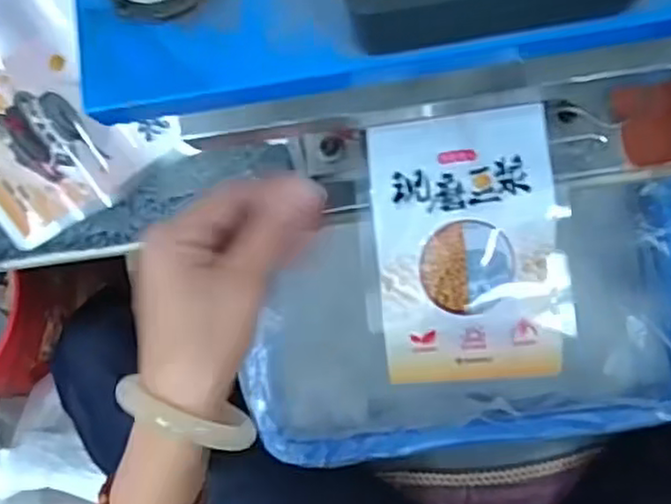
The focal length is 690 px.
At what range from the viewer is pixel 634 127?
1.343 feet

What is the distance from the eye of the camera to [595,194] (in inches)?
22.72

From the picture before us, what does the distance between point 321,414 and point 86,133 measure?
0.30m

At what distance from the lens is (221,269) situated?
0.33m

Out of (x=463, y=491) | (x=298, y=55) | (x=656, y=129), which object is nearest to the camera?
(x=298, y=55)

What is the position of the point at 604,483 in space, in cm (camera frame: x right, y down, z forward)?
(22.3, 19.2, 57.7)

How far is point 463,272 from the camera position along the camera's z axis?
1.197 ft

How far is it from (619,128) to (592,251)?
19.1 cm

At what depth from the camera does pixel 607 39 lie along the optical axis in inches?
7.43

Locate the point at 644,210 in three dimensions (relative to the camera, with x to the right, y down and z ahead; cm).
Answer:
(24.6, -3.3, 55.1)

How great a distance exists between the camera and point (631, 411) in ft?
1.73

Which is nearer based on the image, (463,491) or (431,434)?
(431,434)

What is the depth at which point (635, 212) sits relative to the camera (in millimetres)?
540

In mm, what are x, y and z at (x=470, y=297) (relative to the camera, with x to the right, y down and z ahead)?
(72, 24, 367)

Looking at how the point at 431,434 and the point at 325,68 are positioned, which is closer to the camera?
the point at 325,68

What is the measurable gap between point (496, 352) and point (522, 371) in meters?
0.02

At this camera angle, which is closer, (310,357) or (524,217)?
(524,217)

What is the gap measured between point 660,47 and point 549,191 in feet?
0.34

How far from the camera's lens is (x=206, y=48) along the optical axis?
0.20 m

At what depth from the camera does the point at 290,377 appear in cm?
57.0

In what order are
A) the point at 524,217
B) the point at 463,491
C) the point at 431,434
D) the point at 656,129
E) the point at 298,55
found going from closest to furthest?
1. the point at 298,55
2. the point at 524,217
3. the point at 656,129
4. the point at 431,434
5. the point at 463,491

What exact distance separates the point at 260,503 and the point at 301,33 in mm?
467

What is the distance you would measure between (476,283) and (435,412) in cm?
26.3
